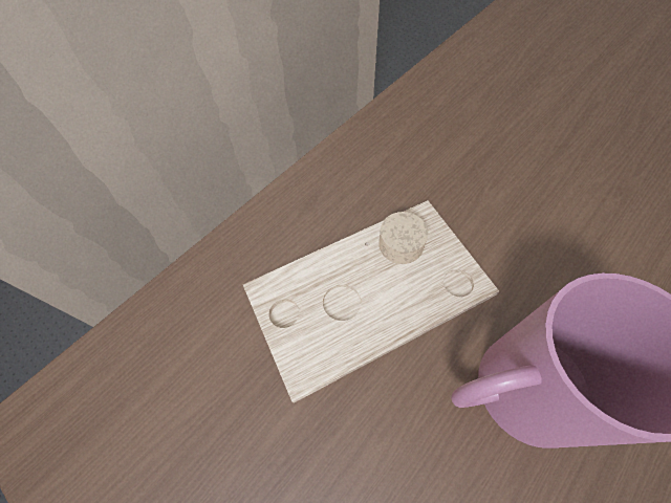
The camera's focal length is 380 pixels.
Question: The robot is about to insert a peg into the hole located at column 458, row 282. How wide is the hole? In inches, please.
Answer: Approx. 1.0 inches

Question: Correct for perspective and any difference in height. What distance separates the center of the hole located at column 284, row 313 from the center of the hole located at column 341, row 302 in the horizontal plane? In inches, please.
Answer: Approx. 1.9 inches

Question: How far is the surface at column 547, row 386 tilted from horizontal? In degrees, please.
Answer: Approx. 90 deg

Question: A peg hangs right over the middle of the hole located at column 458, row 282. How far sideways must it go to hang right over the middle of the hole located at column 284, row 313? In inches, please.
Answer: Approx. 5.8 inches

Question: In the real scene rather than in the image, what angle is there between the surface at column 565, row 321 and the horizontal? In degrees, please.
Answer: Approx. 90 deg

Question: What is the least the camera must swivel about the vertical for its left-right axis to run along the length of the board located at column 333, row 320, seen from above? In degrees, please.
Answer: Approx. 27 deg

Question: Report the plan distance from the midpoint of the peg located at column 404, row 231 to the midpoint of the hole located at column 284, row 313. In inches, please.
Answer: Approx. 4.7 inches

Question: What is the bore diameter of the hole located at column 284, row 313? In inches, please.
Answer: Approx. 1.0 inches

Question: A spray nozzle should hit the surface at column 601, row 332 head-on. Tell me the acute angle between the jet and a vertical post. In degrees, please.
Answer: Approx. 90 deg

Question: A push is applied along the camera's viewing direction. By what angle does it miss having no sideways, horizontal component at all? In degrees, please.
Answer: Approx. 29 deg

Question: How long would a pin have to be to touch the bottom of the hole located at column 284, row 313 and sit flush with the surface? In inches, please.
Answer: Approx. 0.3 inches

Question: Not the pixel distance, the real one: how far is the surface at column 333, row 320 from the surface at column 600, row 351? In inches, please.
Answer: Approx. 7.4 inches

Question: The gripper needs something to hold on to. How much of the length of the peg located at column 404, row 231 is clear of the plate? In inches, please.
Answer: Approx. 0.9 inches

